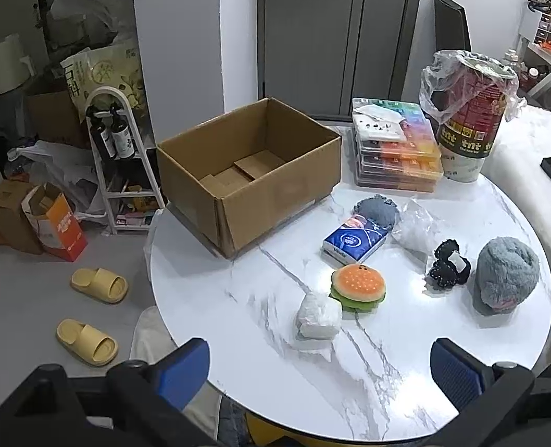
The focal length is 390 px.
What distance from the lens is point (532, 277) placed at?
0.38m

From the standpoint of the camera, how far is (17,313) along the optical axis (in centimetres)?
123.1

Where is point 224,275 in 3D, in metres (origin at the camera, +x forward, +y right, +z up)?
(0.465, -0.062, -0.062)

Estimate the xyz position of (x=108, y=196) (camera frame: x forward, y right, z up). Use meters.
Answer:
(1.369, -0.633, 0.109)

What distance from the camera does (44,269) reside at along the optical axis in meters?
1.37

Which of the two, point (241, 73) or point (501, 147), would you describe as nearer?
point (501, 147)

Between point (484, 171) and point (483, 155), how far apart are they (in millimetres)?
738

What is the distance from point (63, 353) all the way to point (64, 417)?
4.324 ft

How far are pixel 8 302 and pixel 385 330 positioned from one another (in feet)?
4.87

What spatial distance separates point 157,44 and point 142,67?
0.09 metres

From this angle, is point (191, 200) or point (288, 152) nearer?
point (191, 200)

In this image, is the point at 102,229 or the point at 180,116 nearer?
the point at 180,116

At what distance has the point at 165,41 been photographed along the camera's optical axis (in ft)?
3.26

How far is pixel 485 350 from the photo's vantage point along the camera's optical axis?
37.6cm

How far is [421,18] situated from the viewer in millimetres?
1688

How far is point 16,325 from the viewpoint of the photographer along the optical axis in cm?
119.1

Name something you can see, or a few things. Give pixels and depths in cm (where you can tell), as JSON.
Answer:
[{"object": "fluffy grey roll", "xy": [505, 278], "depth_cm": 38.1}, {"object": "empty cardboard box", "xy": [250, 169]}, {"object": "round marble table", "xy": [377, 393], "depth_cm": 35.0}, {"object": "dark grey pouf", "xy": [377, 211], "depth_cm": 52.2}, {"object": "clear plastic bag", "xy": [416, 228]}, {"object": "black scrunchie", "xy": [448, 265], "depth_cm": 44.2}]

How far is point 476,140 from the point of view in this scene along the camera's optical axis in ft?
1.79
